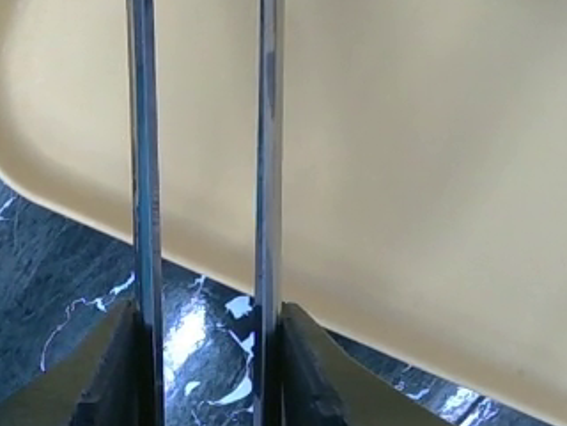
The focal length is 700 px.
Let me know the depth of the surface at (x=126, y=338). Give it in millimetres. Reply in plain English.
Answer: About 116 mm.
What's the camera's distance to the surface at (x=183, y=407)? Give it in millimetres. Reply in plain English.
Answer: It's 215 mm away.
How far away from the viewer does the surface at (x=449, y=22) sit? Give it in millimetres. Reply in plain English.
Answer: Around 192 mm.
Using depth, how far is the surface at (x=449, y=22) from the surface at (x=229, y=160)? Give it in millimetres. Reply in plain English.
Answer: Best guess: 70 mm.
